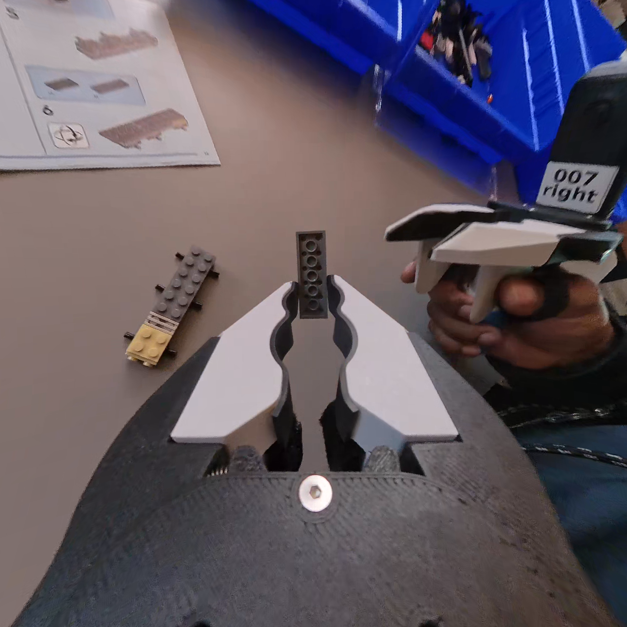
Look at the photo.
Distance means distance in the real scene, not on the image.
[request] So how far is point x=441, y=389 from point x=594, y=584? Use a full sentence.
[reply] The direct distance between point x=441, y=389 and point x=594, y=584 works out to 0.214 metres.
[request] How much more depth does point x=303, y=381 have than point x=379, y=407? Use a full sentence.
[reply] Taking point x=379, y=407 as the reference, point x=303, y=381 is farther away by 0.126 metres.
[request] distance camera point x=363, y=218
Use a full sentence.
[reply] The image puts point x=363, y=218 at a depth of 0.252 metres.
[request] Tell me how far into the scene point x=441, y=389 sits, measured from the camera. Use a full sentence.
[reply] Relative to the camera, point x=441, y=389 sits at a depth of 0.075 metres.
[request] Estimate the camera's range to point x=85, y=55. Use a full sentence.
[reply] The distance between the lens and point x=85, y=55 is 0.171 metres.
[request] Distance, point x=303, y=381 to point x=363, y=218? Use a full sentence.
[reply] The distance of point x=303, y=381 from point x=363, y=218 is about 0.158 metres.
